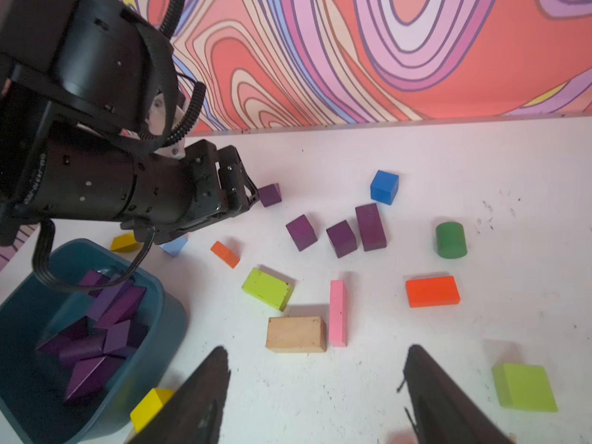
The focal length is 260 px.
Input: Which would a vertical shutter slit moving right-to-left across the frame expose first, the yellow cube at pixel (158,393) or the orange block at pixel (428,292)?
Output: the orange block
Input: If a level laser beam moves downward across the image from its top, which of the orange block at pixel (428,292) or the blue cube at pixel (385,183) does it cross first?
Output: the blue cube
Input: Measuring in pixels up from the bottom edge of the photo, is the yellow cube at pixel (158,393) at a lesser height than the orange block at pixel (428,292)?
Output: yes
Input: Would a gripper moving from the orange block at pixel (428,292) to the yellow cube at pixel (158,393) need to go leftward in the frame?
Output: yes
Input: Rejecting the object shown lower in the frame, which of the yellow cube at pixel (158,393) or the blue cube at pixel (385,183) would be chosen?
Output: the blue cube
